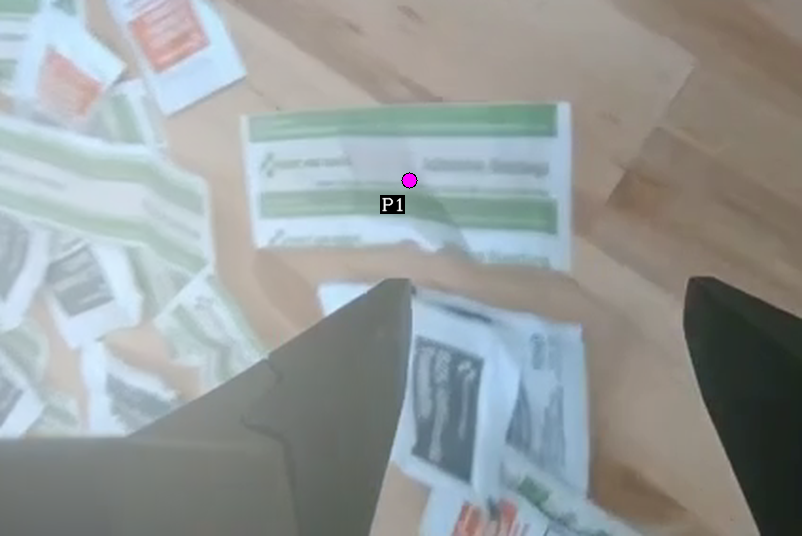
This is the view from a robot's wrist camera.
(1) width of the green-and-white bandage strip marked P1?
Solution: 3.3 centimetres
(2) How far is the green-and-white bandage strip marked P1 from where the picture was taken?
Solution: 14.2 centimetres
